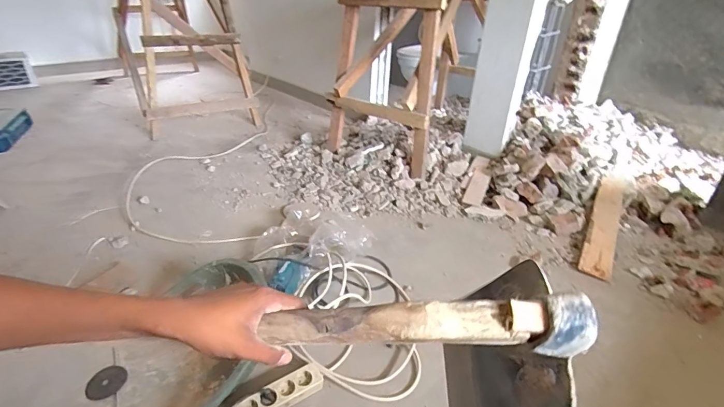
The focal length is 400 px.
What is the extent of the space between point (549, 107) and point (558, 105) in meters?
0.155

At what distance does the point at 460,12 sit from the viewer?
8.486 feet

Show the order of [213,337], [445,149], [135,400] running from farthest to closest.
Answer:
[445,149] > [135,400] > [213,337]

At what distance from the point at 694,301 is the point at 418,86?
1.221 meters

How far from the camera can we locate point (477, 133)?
2002 millimetres

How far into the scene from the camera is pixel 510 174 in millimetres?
1760

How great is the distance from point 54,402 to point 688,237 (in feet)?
6.740

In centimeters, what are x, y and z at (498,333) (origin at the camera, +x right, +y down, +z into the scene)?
(12.9, 12.3, 37.7)

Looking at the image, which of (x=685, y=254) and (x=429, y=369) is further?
(x=685, y=254)

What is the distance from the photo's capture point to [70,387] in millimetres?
929

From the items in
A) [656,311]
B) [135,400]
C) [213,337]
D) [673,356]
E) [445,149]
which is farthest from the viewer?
[445,149]

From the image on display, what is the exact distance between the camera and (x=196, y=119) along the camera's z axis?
7.904ft

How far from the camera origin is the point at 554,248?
58.45 inches

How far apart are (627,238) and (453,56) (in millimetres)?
1586

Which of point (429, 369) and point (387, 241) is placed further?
point (387, 241)

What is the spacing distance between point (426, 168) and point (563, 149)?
0.596 m

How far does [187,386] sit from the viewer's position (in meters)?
0.933

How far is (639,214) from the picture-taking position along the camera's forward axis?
1.669 meters

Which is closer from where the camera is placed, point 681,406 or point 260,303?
point 260,303

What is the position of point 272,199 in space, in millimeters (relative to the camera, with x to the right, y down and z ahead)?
(-391, -17, 1737)

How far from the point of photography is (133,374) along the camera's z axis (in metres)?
0.974

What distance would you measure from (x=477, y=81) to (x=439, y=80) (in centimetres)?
85.4

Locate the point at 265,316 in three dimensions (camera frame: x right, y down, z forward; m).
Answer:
(-0.100, 0.118, 0.416)
